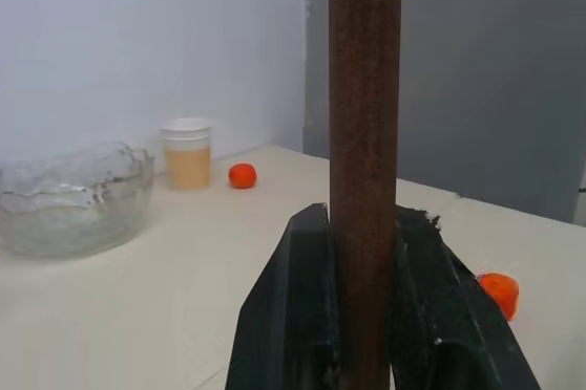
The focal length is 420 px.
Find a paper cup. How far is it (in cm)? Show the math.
Position in the image: (185, 135)
Opposite edges: (165, 154), (210, 154)
Apparent span = 210 - 165 = 45 px
Physical span ≈ 6.3 cm
Distance = focal length * physical span / apparent span = 420 * 6.3 / 45 = 58.8 cm
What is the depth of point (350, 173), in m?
0.071
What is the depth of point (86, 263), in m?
0.413
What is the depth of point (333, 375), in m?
0.059
